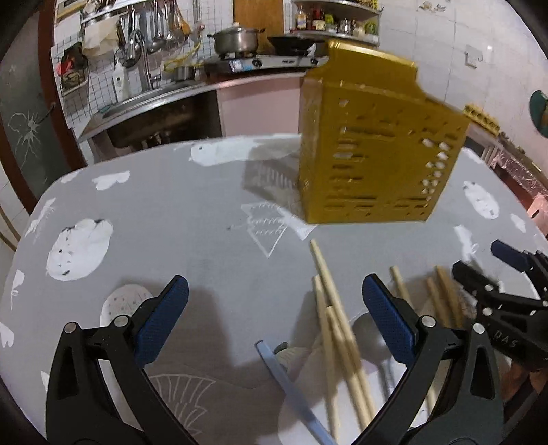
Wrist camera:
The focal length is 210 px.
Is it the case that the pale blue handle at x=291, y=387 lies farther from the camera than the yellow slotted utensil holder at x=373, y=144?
No
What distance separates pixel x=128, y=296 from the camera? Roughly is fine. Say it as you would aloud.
Six inches
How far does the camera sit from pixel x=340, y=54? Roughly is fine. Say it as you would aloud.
Six inches
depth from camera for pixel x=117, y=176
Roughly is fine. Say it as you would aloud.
Ten inches
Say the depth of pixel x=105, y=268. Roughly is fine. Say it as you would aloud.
Six inches
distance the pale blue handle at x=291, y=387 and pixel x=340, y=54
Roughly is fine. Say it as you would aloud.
Eleven inches
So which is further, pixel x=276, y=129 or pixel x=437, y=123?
Pixel x=276, y=129
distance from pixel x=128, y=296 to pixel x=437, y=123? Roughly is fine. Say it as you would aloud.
Twelve inches
